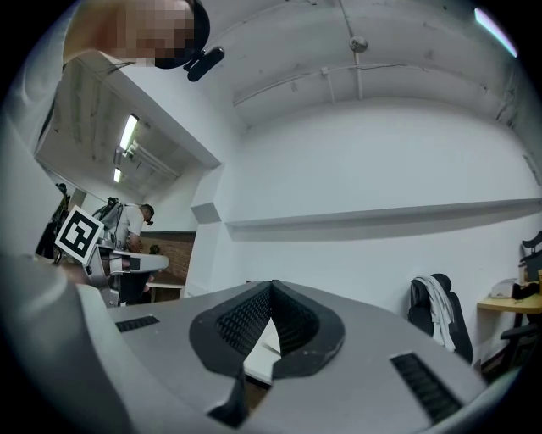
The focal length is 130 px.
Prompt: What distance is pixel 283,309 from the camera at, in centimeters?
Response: 8.3 centimeters

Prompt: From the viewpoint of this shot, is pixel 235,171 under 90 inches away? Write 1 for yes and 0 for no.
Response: 1

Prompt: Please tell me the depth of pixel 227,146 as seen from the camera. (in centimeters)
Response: 140.5 centimeters

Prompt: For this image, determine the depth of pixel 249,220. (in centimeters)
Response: 105.8 centimeters

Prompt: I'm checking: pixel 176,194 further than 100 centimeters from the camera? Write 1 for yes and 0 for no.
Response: 1

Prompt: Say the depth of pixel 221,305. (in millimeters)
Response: 65 millimeters

